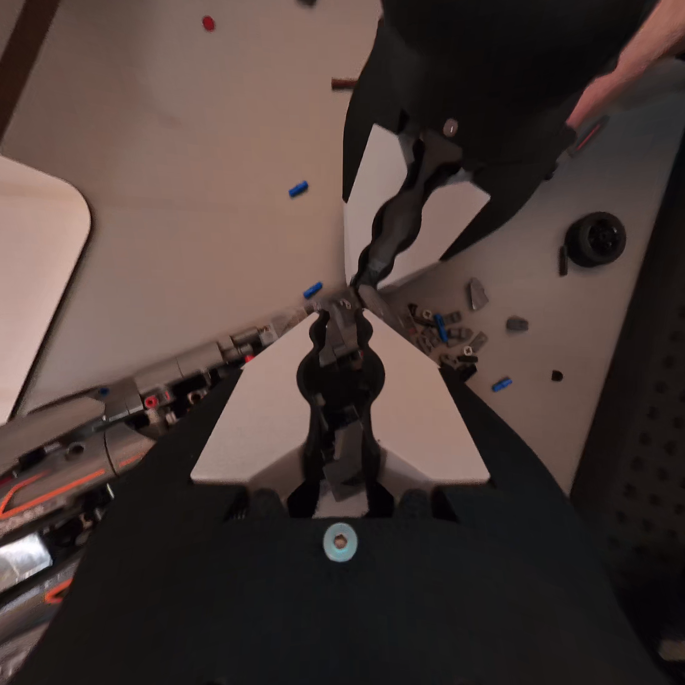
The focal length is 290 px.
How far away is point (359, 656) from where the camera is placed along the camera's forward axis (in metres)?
0.038

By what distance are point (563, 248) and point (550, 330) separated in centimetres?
6.9

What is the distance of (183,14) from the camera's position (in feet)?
0.702

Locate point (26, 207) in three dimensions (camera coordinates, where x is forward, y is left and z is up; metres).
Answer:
(0.199, 0.219, 0.093)

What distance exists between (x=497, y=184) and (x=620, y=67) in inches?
2.74

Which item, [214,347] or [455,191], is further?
[214,347]

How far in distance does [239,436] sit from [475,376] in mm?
213

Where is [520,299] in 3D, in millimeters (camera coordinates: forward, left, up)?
(241, -149, 36)

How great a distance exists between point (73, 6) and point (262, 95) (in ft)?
0.467

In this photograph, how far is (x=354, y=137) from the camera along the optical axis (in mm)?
141

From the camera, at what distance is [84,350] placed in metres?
0.206

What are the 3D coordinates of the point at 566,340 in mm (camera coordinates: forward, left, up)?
(244, -190, 2)

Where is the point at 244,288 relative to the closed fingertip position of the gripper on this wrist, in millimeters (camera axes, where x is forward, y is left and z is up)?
(66, 74, 26)

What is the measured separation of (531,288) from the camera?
0.792 ft

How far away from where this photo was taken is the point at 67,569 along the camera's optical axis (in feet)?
0.425

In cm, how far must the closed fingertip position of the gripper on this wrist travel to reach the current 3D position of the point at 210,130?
18.6

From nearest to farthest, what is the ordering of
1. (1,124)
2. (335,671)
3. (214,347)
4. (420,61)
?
(335,671), (420,61), (214,347), (1,124)

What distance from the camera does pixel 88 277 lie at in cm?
20.7

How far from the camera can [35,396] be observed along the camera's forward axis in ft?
0.663

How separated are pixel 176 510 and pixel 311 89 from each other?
0.932 feet

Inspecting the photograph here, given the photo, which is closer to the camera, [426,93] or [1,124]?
[426,93]

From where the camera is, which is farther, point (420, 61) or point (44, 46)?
point (44, 46)

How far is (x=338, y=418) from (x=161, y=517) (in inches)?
5.10

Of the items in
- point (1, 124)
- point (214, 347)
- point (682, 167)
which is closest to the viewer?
point (214, 347)

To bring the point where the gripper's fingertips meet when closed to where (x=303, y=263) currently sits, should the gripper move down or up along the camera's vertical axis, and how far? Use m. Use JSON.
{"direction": "up", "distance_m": 0.046}

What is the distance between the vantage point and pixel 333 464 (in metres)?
0.179

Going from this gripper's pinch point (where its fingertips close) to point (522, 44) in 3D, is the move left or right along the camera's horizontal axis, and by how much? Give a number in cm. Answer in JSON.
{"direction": "right", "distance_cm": 2.9}
